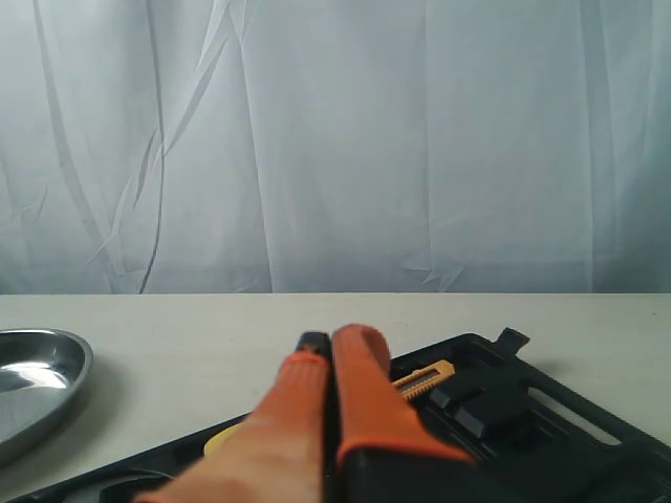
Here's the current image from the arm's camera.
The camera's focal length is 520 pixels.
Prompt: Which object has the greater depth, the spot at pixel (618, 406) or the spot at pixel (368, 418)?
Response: the spot at pixel (618, 406)

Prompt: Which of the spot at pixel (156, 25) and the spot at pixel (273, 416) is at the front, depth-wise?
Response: the spot at pixel (273, 416)

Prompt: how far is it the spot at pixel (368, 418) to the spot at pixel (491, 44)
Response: approximately 62.3 cm

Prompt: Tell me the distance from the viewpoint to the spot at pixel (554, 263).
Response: approximately 71.7 cm

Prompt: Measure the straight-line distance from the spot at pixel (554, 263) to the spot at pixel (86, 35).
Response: approximately 68.5 cm

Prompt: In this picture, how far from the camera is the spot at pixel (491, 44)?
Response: approximately 62.0 cm

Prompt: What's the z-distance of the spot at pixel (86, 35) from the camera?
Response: approximately 66.1 cm

